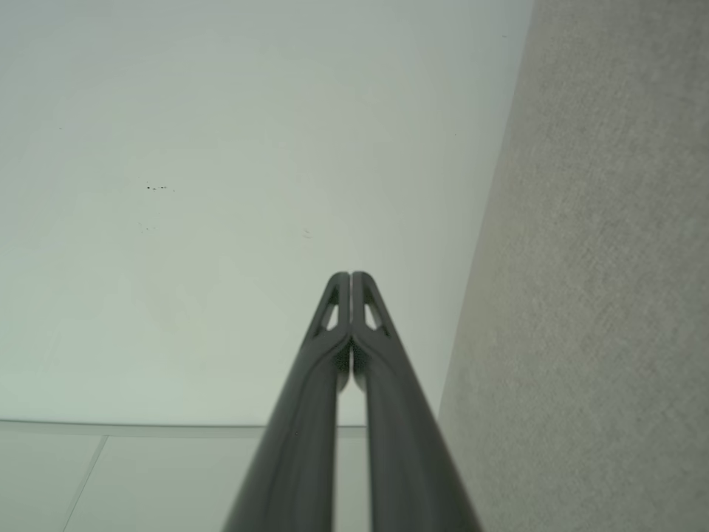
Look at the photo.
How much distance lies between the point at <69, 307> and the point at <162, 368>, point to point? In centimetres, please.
21.6 cm
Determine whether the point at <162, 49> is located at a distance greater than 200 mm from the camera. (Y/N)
Y
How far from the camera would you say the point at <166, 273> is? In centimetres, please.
63.8 cm
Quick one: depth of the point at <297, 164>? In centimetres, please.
57.3 cm
